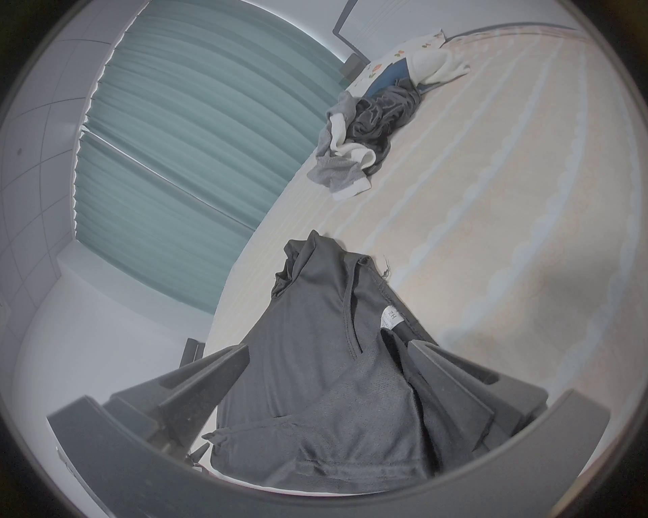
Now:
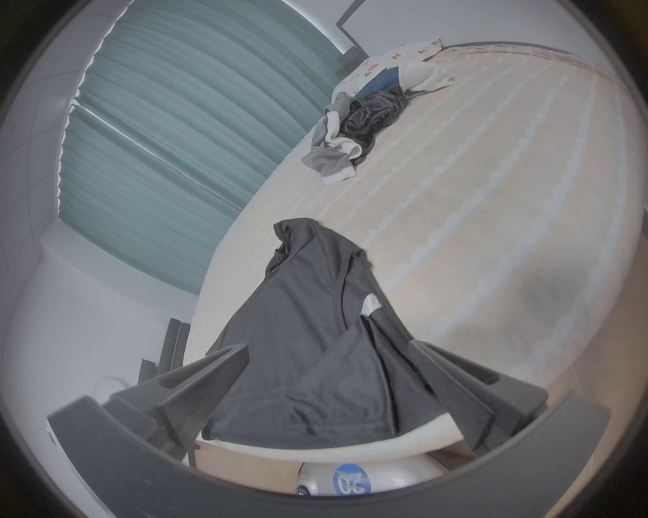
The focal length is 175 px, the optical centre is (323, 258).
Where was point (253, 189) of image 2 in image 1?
[266, 209]
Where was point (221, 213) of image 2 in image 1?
[235, 233]
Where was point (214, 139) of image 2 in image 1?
[223, 160]
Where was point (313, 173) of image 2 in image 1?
[321, 189]
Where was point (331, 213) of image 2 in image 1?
[343, 238]
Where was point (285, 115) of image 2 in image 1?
[293, 131]
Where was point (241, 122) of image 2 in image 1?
[249, 142]
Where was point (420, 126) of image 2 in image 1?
[444, 120]
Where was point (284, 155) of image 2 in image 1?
[294, 172]
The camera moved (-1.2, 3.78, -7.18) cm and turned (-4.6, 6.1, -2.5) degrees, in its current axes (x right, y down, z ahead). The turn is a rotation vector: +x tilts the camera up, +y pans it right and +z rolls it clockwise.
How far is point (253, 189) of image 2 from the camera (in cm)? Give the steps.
Match in image 1: (266, 209)
Lens distortion: small
Corrected for the turn = (266, 209) rotated by (4.6, -6.1, 2.5) degrees = (245, 188)
Parallax in x = 245 − 253 = -8 px, too small to triangulate
Estimated depth ≈ 154.7 cm
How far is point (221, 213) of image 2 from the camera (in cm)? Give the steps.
Match in image 1: (235, 233)
Lens distortion: too large to triangulate
Estimated depth ≈ 161.2 cm
